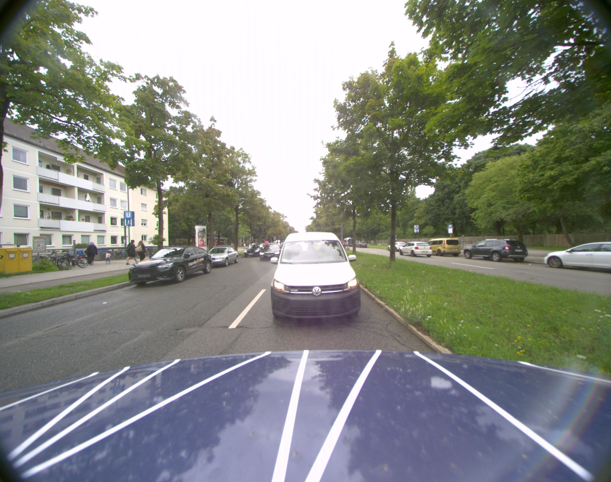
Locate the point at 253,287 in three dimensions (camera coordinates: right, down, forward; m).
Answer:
(-2.02, 1.66, 8.09)

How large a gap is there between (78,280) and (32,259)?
135 inches

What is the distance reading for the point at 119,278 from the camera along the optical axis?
1064 cm

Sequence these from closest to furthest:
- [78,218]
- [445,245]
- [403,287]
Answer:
1. [403,287]
2. [445,245]
3. [78,218]

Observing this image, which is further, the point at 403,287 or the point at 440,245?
the point at 440,245

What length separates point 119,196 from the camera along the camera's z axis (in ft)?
113

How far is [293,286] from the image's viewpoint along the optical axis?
12.6ft

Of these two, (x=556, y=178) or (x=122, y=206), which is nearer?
(x=556, y=178)

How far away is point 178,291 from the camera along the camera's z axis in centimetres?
808

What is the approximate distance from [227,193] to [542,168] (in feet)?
81.1

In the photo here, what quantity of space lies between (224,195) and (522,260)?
23.1 m

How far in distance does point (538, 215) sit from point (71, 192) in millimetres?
59909

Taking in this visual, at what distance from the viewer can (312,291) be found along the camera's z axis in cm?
370

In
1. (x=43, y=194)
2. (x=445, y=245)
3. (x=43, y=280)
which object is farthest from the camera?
(x=43, y=194)

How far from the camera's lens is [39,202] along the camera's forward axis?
23.8 m

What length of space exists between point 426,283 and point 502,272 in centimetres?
656

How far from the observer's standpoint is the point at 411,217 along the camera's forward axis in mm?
75200

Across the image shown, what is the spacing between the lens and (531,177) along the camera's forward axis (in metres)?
16.5

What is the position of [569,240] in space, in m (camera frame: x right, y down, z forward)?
(34.17, -0.38, 27.94)

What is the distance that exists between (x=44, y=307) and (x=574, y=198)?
33089mm

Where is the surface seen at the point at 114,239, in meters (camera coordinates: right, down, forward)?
(-32.74, -0.62, 36.53)

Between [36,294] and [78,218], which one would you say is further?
[78,218]

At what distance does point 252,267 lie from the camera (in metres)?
14.9
